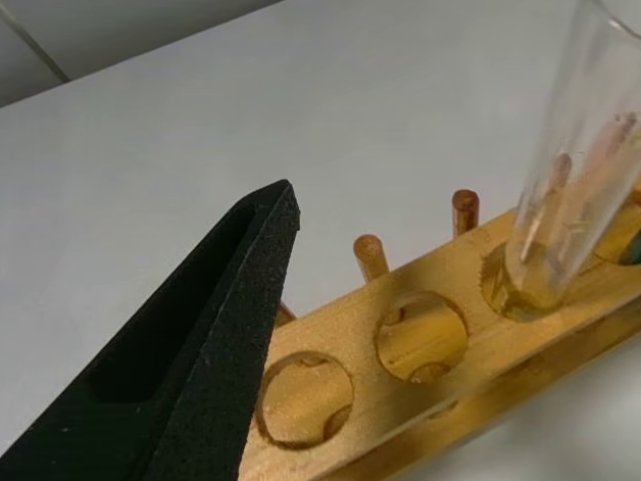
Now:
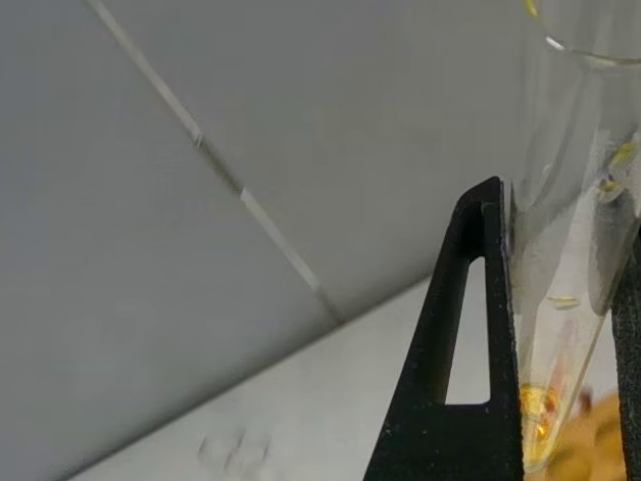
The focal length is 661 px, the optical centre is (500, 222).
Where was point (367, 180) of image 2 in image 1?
out of view
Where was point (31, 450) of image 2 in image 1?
out of view
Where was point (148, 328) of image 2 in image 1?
out of view
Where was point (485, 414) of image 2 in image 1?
on the gripper
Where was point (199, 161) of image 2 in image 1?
out of view
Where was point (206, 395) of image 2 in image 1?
out of view
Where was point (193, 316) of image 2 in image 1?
out of view
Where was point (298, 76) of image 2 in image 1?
out of view
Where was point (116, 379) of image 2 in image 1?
out of view
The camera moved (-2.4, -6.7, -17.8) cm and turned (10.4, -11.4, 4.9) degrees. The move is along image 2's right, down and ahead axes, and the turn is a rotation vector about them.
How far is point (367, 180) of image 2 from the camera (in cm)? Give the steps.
Same point in image 1: out of view, so can't triangulate
Estimated depth ≈ 43.5 cm
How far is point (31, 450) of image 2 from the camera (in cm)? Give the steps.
Same point in image 1: out of view, so can't triangulate
Estimated depth ≈ 44.4 cm
